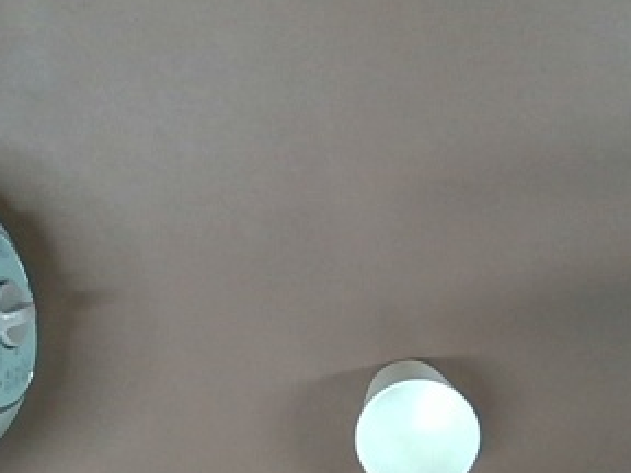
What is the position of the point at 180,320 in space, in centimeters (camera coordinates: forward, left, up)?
(59.9, 9.5, -6.0)

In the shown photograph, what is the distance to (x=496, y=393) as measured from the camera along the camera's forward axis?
1.968ft

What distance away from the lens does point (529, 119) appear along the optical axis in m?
0.576

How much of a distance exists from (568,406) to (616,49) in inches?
9.69

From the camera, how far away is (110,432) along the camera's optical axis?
24.01 inches

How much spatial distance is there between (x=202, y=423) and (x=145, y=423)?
1.64 inches

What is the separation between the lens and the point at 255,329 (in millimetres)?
598

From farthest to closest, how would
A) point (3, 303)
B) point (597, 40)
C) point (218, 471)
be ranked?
point (218, 471) → point (597, 40) → point (3, 303)

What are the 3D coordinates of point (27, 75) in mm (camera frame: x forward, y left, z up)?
(580, 193, 107)

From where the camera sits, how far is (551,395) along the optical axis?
0.599 m

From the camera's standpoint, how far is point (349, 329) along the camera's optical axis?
1.958 ft

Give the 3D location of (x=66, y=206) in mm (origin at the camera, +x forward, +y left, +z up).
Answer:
(590, 172, 20)

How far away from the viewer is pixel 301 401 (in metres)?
0.604

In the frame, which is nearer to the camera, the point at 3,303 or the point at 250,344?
the point at 3,303

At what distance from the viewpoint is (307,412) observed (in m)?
0.605

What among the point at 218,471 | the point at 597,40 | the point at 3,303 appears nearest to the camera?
the point at 3,303

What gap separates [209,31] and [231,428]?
0.904 ft

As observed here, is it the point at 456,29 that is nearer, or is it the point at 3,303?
the point at 3,303

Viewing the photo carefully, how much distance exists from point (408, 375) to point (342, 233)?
0.110m

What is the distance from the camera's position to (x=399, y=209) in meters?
0.586

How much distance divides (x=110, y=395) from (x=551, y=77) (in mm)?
376

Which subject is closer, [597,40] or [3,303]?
[3,303]

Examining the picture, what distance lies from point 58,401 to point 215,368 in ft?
0.390
